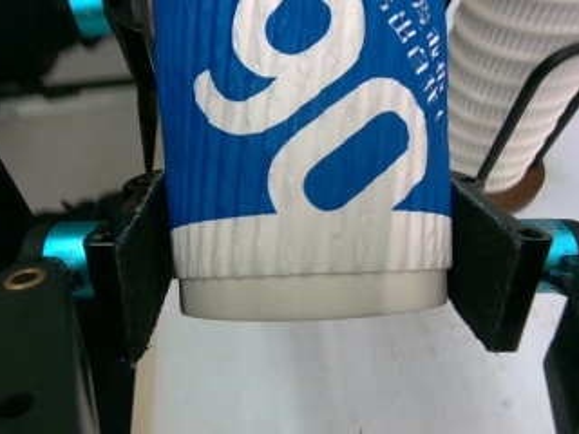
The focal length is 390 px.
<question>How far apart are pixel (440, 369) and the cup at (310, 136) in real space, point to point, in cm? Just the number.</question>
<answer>19.7</answer>
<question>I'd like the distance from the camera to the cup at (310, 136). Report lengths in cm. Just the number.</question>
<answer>7.6</answer>
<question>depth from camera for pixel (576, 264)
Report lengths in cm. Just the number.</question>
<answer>7.6</answer>
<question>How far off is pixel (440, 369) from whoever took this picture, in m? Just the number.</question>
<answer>0.225</answer>
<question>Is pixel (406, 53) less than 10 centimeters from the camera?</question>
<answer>yep</answer>
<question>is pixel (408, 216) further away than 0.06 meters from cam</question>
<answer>yep</answer>
